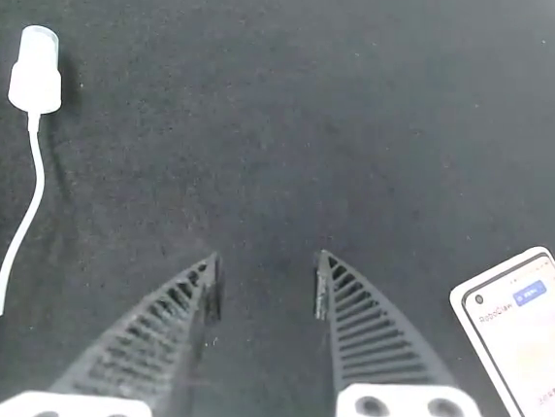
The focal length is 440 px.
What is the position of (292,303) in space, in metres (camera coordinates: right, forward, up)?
(0.008, 0.224, -0.048)

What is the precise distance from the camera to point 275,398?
211mm

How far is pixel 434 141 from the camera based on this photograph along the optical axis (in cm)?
26.4

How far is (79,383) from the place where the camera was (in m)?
0.08

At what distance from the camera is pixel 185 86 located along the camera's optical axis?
246 millimetres

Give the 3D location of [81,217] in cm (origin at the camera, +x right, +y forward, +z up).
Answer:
(-9.7, 21.5, -0.4)

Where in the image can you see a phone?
[527, 330]

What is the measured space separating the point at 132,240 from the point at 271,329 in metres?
0.08

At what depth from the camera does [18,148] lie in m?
0.22

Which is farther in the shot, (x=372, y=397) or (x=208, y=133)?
(x=208, y=133)

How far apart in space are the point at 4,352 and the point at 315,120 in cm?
19.3

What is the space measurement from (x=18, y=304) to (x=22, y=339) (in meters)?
0.02

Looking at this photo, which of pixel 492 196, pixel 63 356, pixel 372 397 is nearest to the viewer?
pixel 372 397

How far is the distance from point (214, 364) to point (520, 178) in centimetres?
20.6

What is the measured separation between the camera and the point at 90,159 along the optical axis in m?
0.22

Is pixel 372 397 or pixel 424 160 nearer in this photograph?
pixel 372 397

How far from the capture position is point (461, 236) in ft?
0.82

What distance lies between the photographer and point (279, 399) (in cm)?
21.0
